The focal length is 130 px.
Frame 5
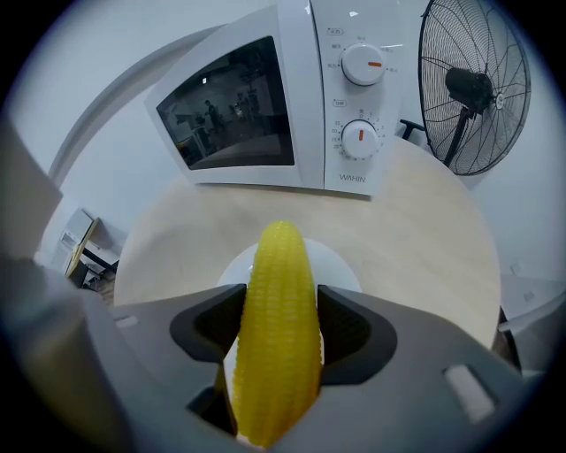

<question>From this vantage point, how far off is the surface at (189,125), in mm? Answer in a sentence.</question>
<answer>Looking through the camera, the surface at (189,125) is about 182 millimeters away.</answer>
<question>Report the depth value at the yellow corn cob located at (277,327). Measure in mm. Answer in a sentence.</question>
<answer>Looking through the camera, the yellow corn cob located at (277,327) is about 60 millimeters away.</answer>
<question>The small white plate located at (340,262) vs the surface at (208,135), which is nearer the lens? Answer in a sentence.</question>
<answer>Comparing the small white plate located at (340,262) with the surface at (208,135), the nearer to the camera is the small white plate located at (340,262).</answer>
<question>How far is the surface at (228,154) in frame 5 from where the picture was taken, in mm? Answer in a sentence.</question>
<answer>The surface at (228,154) in frame 5 appears at a camera distance of 215 millimeters.</answer>
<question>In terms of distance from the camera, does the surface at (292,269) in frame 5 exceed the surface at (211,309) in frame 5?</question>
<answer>Yes.</answer>
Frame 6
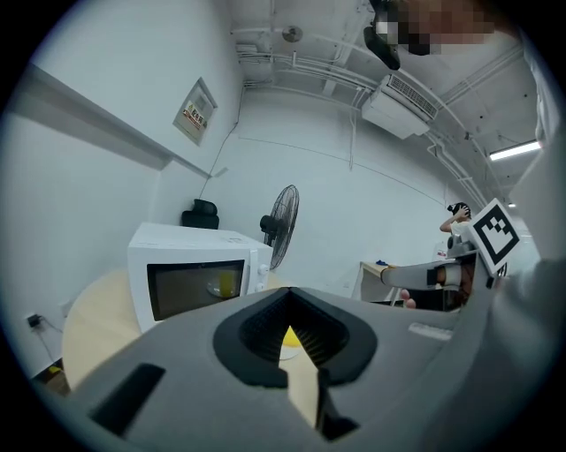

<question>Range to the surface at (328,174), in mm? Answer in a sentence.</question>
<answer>From the viewpoint of this photo, the surface at (328,174) is 1708 millimeters away.</answer>
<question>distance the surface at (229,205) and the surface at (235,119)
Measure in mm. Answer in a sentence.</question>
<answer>From the surface at (229,205) to the surface at (235,119) it is 1279 millimeters.</answer>
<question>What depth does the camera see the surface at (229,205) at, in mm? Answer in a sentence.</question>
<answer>From the lens, the surface at (229,205) is about 1635 millimeters away.</answer>
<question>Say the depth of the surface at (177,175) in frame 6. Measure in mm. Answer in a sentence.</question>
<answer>The depth of the surface at (177,175) in frame 6 is 1013 millimeters.</answer>
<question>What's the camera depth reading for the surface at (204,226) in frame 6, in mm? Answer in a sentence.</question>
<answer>Seen from the camera, the surface at (204,226) in frame 6 lies at a depth of 1373 millimeters.</answer>
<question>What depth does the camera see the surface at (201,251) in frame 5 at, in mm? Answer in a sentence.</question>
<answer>Along the camera's viewing axis, the surface at (201,251) in frame 5 is 187 millimeters out.</answer>
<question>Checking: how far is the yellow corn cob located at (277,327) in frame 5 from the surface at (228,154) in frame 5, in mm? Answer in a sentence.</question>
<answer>The straight-line distance between the yellow corn cob located at (277,327) in frame 5 and the surface at (228,154) in frame 5 is 255 millimeters.</answer>
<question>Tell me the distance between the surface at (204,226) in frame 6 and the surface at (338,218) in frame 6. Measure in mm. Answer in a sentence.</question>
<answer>The distance from the surface at (204,226) in frame 6 to the surface at (338,218) in frame 6 is 1667 millimeters.</answer>
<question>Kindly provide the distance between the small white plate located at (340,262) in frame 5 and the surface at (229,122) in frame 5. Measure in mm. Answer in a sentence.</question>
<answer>The vector from the small white plate located at (340,262) in frame 5 to the surface at (229,122) in frame 5 has a length of 242 millimeters.</answer>
